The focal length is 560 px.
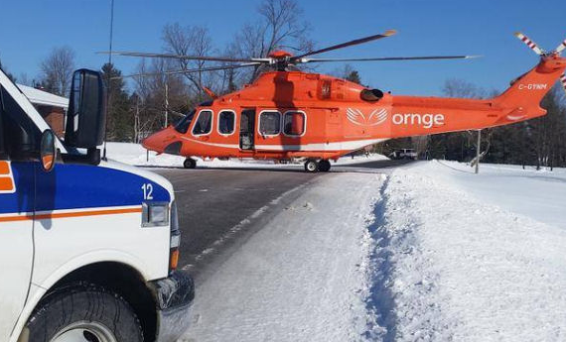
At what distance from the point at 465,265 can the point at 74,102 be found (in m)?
4.46

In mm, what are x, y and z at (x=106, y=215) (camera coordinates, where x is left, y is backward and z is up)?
(902, -2824, -229)

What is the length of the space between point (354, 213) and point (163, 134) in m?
14.4

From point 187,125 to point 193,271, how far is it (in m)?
17.7

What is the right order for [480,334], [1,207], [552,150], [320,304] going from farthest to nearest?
[552,150], [320,304], [480,334], [1,207]

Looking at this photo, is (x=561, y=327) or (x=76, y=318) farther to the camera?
(x=561, y=327)

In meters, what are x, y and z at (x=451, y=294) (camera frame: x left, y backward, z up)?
(-1.40, -4.84, -1.04)

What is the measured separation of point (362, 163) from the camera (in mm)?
50831

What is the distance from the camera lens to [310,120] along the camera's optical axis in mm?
22877

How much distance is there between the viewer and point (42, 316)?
2548 millimetres

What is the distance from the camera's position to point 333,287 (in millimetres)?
5863

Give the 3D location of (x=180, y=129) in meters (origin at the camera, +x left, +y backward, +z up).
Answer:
(4.38, -23.60, 1.77)

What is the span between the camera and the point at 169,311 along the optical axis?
3.20 meters

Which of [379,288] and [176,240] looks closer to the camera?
[176,240]

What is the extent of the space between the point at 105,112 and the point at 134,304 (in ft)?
3.82

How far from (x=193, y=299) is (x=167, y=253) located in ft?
1.32

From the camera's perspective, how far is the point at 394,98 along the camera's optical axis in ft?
75.5

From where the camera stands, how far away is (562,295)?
16.3ft

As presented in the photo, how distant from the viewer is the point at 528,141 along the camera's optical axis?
7953 cm

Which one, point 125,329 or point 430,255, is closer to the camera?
point 125,329

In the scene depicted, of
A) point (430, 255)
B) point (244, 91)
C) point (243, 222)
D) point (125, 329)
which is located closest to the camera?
point (125, 329)

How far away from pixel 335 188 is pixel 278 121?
22.7 ft

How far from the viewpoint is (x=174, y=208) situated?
3.38 metres
